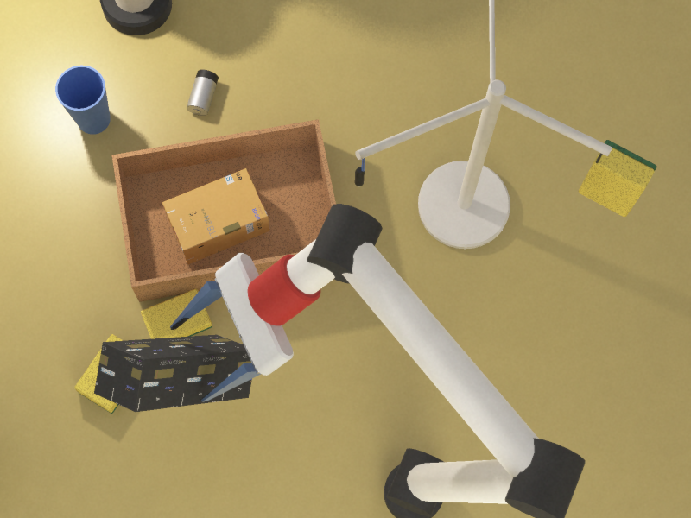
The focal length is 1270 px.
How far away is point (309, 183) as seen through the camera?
1.88 m

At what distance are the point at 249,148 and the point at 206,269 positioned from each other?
0.696 ft

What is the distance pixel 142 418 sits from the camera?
1773mm

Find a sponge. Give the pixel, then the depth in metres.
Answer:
(167,314), 1.792 metres

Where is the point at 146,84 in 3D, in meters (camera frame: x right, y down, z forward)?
(-0.302, -0.265, 1.929)

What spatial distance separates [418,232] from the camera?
6.105ft

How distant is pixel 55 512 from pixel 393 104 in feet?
2.52

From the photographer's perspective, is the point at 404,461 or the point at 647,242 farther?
the point at 647,242

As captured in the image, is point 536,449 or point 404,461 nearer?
point 536,449

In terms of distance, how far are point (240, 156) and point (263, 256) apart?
0.16m

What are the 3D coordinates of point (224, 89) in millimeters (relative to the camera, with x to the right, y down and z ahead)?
(-184, -257, 1928)

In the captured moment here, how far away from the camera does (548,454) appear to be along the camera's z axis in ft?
4.18

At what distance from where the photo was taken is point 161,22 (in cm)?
194.7

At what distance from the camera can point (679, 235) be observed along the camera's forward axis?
6.115 ft

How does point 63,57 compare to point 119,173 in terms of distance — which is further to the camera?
point 63,57

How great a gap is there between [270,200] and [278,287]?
464 millimetres

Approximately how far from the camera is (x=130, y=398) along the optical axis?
146.7 centimetres

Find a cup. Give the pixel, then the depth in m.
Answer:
[83,94], 1.882 m

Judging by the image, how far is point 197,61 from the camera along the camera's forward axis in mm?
1942
